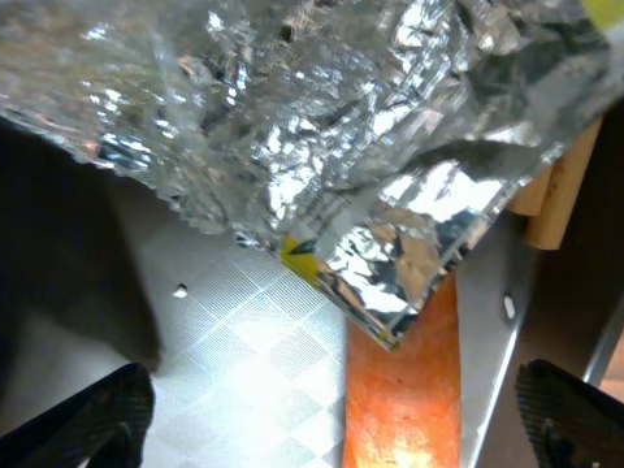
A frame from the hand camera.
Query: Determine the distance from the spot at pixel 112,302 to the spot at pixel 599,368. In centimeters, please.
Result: Around 11.1 cm.
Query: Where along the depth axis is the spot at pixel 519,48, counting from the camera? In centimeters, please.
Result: 5.3 cm.
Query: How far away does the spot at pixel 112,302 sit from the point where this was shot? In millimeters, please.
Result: Roughly 96 mm from the viewpoint.
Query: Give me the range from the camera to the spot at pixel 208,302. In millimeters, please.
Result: 98 mm, roughly.
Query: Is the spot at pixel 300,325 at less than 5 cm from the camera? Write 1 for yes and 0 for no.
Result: 0
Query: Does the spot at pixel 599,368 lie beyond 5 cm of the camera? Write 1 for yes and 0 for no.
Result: 1
